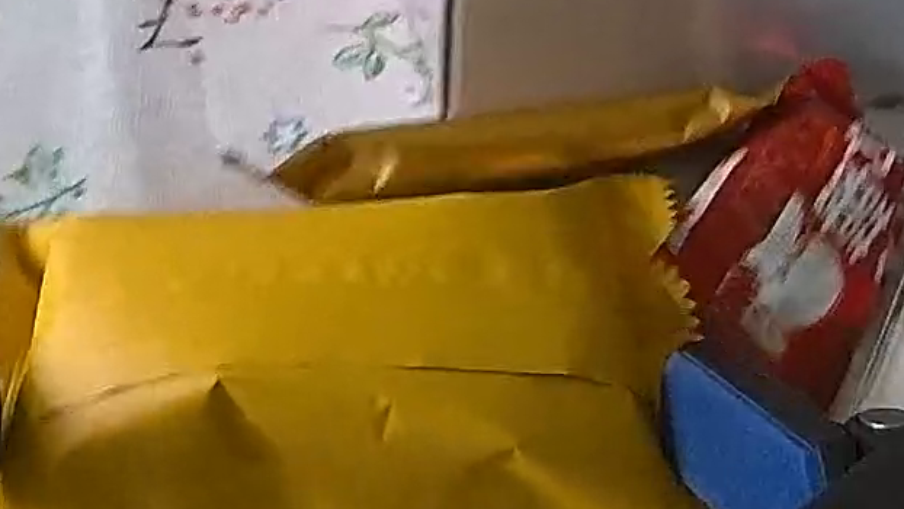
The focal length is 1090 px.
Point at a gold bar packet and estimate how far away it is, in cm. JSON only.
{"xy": [522, 143], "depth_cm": 16.7}
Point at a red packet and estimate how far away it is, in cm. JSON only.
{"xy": [805, 245], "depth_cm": 15.9}
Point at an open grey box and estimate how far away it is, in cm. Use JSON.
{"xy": [885, 5], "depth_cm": 19.3}
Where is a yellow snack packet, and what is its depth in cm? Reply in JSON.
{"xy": [348, 346], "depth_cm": 13.4}
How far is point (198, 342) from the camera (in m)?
0.136
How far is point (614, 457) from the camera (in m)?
0.125
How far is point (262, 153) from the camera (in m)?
0.213
